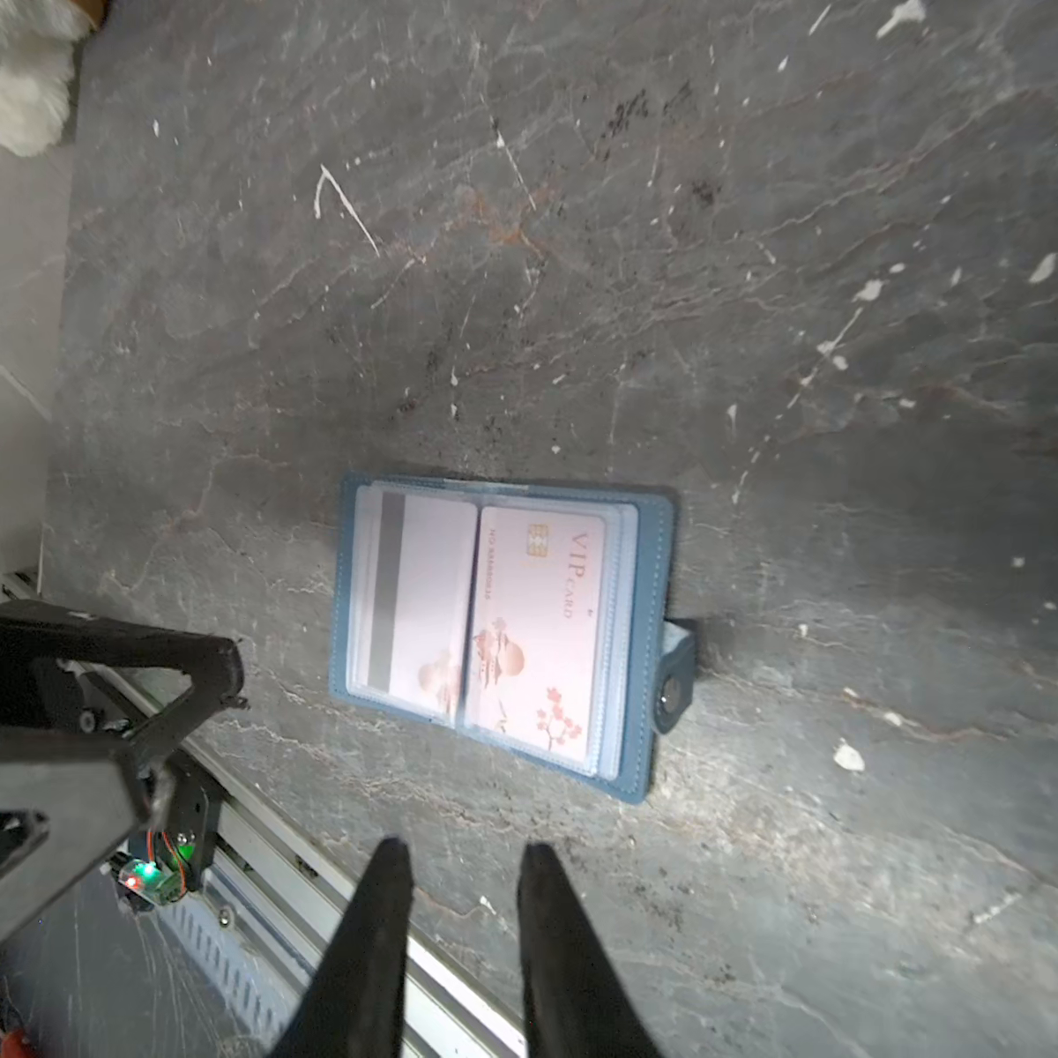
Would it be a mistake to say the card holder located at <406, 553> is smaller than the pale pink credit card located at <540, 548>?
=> yes
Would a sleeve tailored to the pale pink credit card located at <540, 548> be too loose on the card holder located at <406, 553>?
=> no
